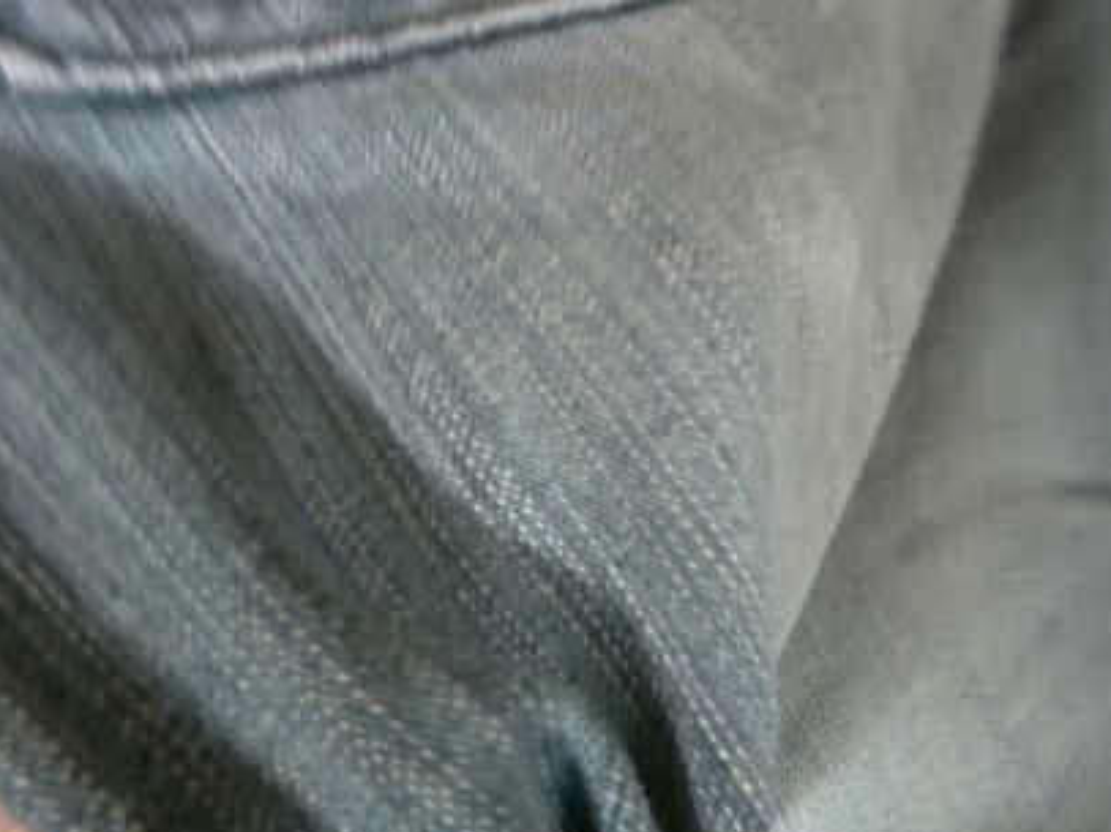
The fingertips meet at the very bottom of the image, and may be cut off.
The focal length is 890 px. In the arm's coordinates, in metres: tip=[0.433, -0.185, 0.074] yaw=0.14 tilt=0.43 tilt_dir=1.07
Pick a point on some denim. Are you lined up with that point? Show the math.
Denim: pixel (489, 574)
Spot straight below the gripper: (540, 647)
Offset right in the image ≈ -0.008 m
Offset up in the image ≈ 0.012 m
Image right, in the arm's axes = (cos(yaw), sin(yaw)) = (cos(0.14), sin(0.14)) = (0.990, 0.140)
Image up, in the arm's axes = (-sin(yaw), cos(yaw)) = (-0.140, 0.990)
Move = offset right · image right + offset up · image up = -0.008 · (0.990, 0.140) + 0.012 · (-0.140, 0.990) = (-0.010, 0.011) m
Target = tip + move = (0.433, -0.185) + (-0.010, 0.011) = (0.423, -0.174) m
Distance to move = √((-0.010)² + 0.011²) = 0.015 m
Lined up (within 0.02 m)? 0.015 < 0.02, so yes
